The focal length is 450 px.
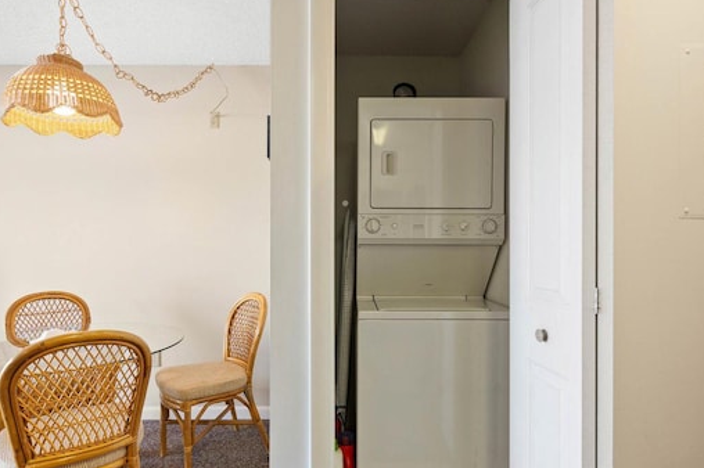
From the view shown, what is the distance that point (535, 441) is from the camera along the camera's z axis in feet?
4.78

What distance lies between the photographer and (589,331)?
47.6 inches

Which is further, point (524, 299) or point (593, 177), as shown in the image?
point (524, 299)

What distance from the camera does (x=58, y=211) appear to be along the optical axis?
324cm

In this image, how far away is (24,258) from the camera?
323cm

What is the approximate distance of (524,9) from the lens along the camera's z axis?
1.54 meters

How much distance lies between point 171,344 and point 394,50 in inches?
88.6

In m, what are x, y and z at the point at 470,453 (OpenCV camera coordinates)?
(0.53, 0.99, 1.96)

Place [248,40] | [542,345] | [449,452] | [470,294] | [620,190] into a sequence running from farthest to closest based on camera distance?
1. [248,40]
2. [470,294]
3. [449,452]
4. [542,345]
5. [620,190]

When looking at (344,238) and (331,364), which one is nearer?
(331,364)

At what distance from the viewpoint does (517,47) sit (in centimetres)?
163

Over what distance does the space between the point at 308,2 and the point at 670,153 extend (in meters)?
1.15

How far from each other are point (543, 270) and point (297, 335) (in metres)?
0.82

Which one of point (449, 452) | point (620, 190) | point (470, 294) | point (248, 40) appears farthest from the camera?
point (248, 40)

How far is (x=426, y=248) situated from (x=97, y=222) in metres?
2.44

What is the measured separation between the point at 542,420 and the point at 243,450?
192cm

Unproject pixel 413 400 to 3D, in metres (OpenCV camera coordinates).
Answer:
(0.28, 0.75, 1.97)

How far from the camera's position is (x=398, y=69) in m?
3.05

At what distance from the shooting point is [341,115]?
293 cm

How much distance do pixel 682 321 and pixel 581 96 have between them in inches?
26.4

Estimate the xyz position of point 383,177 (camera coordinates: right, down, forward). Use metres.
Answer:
(0.15, -0.27, 2.22)

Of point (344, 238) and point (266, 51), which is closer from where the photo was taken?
point (344, 238)

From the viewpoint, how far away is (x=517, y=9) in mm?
1599
